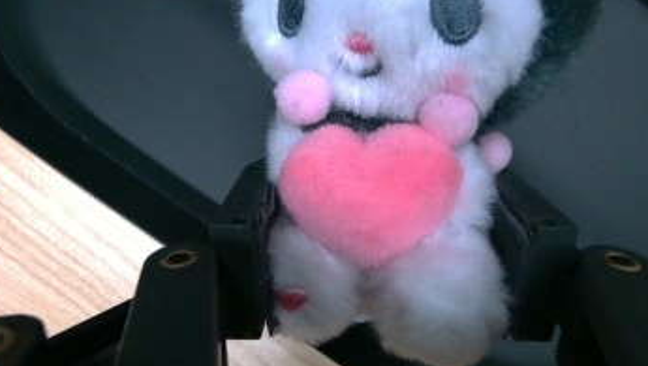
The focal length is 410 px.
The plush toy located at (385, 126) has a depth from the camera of 6.6 centimetres.
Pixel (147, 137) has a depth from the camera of 14.3 centimetres.
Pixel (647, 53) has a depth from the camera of 13.0 centimetres.
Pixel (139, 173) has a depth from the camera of 14.4 centimetres.
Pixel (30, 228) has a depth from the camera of 14.8 centimetres.
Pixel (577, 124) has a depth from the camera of 13.2 centimetres.
